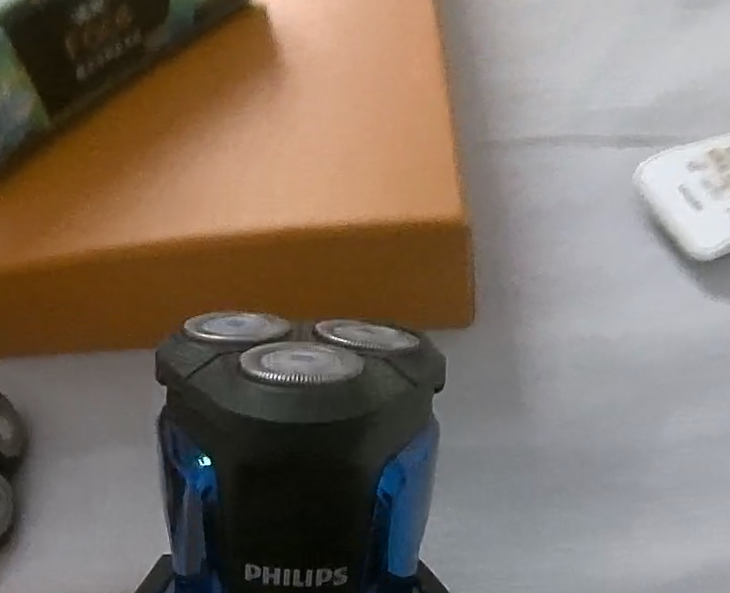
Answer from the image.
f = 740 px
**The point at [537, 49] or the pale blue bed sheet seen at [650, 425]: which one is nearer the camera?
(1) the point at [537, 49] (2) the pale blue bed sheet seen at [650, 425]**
(2) the pale blue bed sheet seen at [650, 425]

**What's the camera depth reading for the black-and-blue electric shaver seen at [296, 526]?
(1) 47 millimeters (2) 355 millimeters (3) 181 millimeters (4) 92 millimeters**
(4) 92 millimeters

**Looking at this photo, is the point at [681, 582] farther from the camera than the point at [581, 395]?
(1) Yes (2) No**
(2) No

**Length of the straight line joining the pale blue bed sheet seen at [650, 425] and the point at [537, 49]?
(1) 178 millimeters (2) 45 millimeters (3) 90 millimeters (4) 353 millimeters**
(1) 178 millimeters

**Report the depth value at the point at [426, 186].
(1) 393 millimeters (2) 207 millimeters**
(2) 207 millimeters

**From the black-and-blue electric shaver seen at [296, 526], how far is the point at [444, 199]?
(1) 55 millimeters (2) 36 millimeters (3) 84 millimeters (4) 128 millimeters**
(4) 128 millimeters

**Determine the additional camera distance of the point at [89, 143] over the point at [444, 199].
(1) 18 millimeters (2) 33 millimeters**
(2) 33 millimeters

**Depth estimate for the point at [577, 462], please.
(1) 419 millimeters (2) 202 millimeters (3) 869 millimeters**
(2) 202 millimeters

